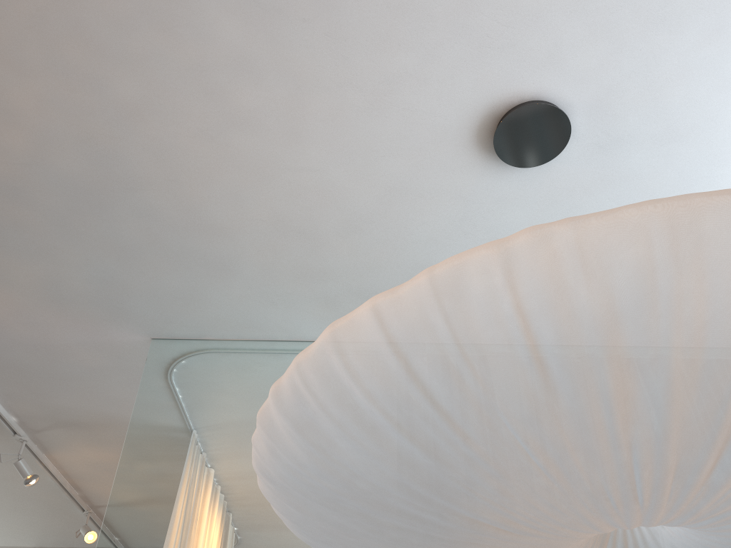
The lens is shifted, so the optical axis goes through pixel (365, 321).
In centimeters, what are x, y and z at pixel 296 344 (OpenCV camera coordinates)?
(-32, 11, 289)

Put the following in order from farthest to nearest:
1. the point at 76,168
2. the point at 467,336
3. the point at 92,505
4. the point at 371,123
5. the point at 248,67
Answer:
the point at 92,505 → the point at 76,168 → the point at 371,123 → the point at 248,67 → the point at 467,336

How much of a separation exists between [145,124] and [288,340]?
1.20 meters

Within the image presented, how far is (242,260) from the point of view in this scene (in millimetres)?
2481

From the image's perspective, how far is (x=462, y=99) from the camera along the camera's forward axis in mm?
1917

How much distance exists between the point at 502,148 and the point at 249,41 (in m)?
0.84

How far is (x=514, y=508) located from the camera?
0.98 metres

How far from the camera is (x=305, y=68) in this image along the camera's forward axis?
1.84 m

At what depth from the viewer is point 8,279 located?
2582 millimetres

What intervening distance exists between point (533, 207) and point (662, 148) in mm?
447

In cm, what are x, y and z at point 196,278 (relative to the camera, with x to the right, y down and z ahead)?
(-69, -17, 257)

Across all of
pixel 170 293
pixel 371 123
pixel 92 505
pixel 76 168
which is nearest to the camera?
pixel 371 123

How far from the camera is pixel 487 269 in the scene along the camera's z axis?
0.77m

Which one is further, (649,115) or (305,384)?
(649,115)

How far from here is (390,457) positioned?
944 millimetres

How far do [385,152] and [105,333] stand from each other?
5.26 feet

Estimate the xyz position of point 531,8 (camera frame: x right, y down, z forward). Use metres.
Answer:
(0.45, -0.84, 1.70)

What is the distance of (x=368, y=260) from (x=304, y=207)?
0.36 metres

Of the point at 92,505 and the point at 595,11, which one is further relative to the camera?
the point at 92,505

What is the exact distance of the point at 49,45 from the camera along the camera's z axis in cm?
179

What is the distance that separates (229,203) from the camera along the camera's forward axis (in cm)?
225

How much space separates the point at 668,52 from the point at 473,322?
1456 millimetres
